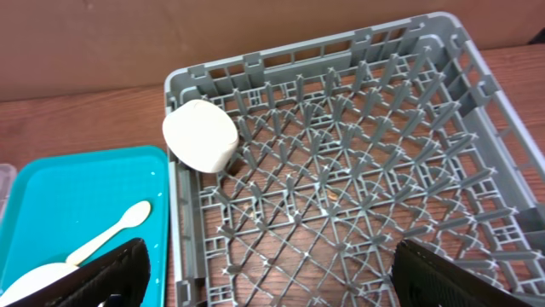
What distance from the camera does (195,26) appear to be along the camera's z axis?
442mm

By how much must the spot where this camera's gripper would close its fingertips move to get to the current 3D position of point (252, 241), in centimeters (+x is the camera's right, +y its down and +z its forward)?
(-2.7, 10.5, 33.6)

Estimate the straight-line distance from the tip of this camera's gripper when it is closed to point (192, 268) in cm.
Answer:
32.4

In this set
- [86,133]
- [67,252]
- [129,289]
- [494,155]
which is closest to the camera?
[129,289]

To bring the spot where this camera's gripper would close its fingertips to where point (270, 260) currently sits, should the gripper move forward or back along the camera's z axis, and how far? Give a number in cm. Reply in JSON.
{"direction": "forward", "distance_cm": 31.7}

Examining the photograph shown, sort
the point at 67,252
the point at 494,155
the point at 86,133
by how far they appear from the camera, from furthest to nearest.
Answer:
the point at 86,133
the point at 67,252
the point at 494,155

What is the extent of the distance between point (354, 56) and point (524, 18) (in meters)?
0.29

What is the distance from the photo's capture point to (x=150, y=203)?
1.578ft

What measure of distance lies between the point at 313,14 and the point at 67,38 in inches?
15.91

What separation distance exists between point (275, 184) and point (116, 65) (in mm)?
373

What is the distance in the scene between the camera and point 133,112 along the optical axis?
1.837 feet

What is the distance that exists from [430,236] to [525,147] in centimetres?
16.9

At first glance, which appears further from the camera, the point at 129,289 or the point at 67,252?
the point at 67,252

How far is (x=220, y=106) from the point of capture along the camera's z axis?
52.2cm

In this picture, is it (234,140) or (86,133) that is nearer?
(234,140)

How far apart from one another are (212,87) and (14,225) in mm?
432

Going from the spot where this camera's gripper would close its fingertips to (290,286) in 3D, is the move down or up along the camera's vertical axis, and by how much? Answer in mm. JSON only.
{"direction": "down", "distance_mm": 163}

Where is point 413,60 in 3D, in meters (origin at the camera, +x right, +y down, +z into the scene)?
(0.270, -0.172, 0.518)

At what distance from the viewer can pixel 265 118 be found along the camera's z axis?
19.84 inches

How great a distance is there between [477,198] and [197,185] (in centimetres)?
43.9

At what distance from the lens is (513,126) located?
36.7 centimetres

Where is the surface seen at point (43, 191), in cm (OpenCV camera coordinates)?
(-42.3, 7.3, 51.1)

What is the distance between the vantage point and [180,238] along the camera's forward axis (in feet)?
1.17

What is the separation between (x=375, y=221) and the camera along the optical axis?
0.42m

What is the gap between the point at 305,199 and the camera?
44.5 cm

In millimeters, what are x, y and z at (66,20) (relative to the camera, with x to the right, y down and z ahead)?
(-309, -200, 416)

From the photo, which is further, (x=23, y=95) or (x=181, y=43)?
(x=23, y=95)
